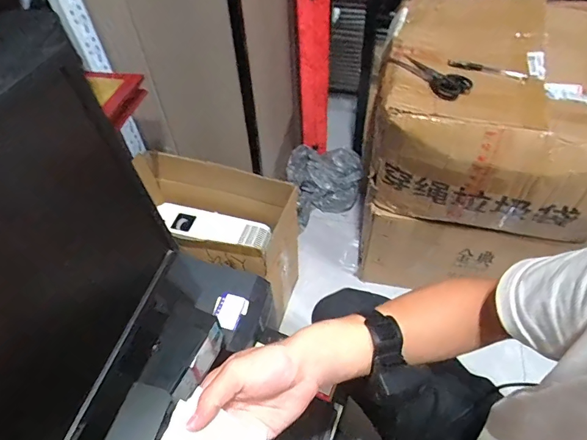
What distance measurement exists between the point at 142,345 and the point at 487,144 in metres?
0.65

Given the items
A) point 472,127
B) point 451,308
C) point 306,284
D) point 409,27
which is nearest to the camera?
point 451,308

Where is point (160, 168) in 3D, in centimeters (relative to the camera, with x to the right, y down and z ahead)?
(-32.9, -12.8, 101.7)

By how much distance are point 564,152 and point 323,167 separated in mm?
724

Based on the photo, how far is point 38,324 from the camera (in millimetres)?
509

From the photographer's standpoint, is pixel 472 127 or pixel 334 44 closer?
pixel 472 127

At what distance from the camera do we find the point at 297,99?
4.024ft

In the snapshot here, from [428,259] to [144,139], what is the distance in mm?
768

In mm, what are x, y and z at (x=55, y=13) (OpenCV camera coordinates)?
(-408, -356, 705)

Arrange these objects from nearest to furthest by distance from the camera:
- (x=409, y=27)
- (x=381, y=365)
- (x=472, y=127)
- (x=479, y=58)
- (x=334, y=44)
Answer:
(x=381, y=365)
(x=472, y=127)
(x=409, y=27)
(x=479, y=58)
(x=334, y=44)

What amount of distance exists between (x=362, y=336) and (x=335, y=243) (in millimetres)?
889

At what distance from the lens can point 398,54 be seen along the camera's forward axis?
0.88 m

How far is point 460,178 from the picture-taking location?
78.4cm

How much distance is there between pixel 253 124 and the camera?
0.88 m

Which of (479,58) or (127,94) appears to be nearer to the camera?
(127,94)

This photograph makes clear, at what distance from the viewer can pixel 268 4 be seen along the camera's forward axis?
0.97m

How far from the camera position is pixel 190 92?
852 mm

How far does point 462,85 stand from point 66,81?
66.8 cm

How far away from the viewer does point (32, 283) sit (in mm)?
498

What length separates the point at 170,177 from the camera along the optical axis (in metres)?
1.03

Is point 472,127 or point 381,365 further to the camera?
point 472,127

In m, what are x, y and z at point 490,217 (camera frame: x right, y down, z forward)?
(0.411, -0.004, 0.857)

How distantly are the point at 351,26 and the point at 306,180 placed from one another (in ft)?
2.30
